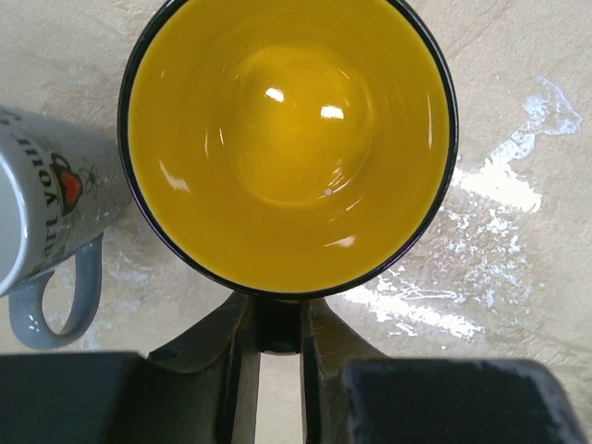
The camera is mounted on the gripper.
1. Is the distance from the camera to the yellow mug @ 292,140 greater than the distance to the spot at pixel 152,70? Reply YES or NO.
YES.
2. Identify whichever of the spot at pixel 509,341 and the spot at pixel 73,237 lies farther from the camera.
The spot at pixel 509,341.
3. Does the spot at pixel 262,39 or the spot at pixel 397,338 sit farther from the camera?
The spot at pixel 397,338.
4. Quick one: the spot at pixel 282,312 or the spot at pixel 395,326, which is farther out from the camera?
The spot at pixel 395,326.
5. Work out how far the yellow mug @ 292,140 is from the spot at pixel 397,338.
0.129 m.
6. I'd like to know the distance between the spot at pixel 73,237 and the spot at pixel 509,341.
0.220 m.
